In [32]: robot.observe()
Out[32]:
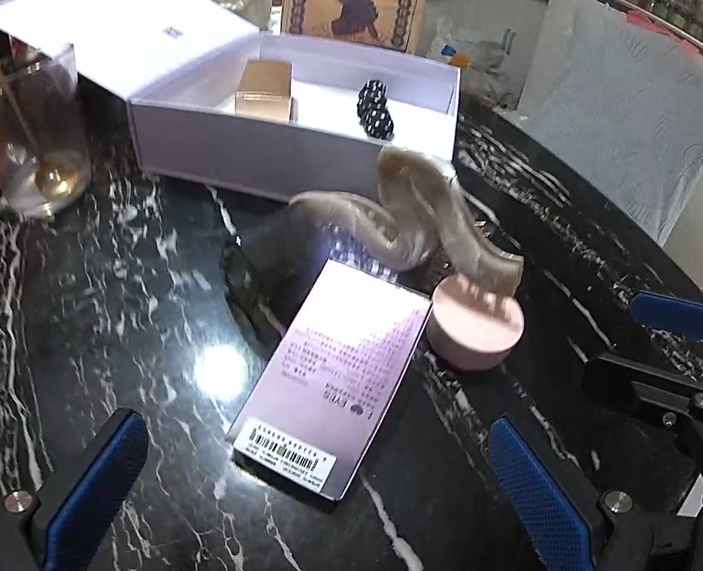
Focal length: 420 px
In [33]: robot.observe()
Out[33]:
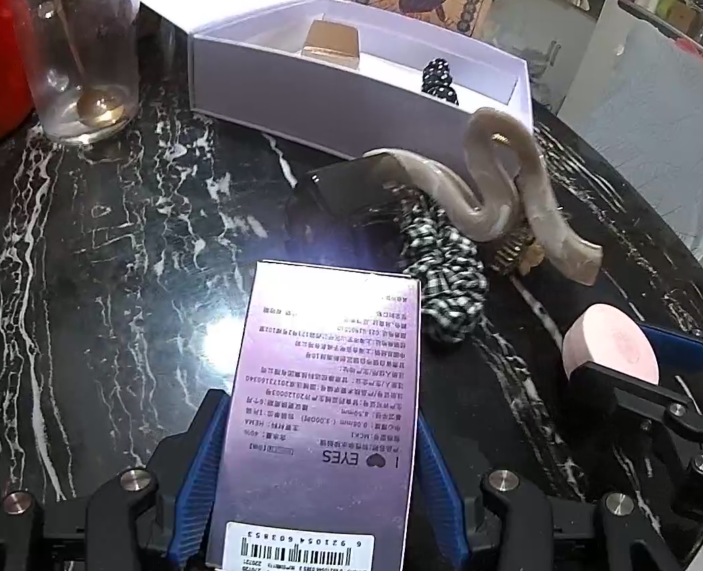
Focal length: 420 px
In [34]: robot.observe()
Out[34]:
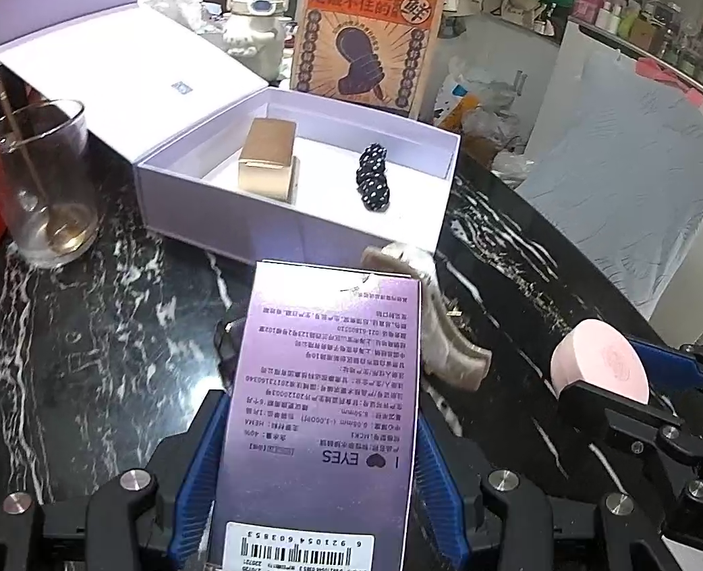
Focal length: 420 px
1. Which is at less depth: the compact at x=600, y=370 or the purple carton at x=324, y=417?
the purple carton
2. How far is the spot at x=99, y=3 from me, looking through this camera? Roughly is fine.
around 32 cm
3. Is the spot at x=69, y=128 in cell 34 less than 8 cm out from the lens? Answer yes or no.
no
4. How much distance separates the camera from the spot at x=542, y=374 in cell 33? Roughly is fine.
around 17 cm
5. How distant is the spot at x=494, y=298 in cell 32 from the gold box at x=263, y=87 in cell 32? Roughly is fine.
around 24 cm
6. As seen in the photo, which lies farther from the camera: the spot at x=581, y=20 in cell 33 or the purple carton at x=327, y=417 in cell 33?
the spot at x=581, y=20 in cell 33
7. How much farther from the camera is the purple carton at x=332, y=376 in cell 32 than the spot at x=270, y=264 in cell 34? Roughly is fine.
4 cm
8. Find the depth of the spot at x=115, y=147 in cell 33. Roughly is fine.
around 22 cm
